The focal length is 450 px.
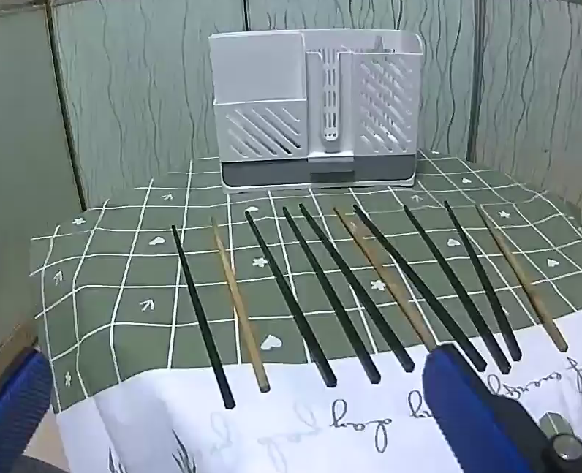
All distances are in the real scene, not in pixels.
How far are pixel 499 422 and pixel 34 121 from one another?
1003 millimetres

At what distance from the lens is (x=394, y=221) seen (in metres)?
0.468

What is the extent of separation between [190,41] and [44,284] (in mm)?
623

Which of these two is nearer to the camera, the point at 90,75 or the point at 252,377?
the point at 252,377

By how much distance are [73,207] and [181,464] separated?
3.052 ft

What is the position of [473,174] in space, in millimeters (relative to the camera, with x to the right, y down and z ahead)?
(257, -85, 591)

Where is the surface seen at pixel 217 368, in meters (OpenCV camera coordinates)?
(-0.048, 0.089, 0.293)

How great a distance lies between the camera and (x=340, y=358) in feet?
1.002

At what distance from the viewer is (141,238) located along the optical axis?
43.7 centimetres

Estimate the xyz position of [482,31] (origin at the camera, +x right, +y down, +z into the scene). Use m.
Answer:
(0.372, -0.378, 0.731)

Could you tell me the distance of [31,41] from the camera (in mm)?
780

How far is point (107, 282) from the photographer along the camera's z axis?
0.369 m

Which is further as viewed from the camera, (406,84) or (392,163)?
(392,163)

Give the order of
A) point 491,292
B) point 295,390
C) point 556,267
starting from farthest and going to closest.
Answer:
point 556,267 → point 491,292 → point 295,390

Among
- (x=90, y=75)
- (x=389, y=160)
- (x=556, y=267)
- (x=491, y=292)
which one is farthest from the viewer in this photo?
(x=90, y=75)

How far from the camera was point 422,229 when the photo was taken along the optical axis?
17.78 inches

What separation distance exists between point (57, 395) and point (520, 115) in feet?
2.935

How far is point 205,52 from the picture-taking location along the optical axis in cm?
83.7

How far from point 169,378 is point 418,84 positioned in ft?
1.330

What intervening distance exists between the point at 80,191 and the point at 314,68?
802 millimetres

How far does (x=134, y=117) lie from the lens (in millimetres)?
924

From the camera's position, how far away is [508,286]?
37.2cm

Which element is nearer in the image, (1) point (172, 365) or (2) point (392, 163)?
(1) point (172, 365)
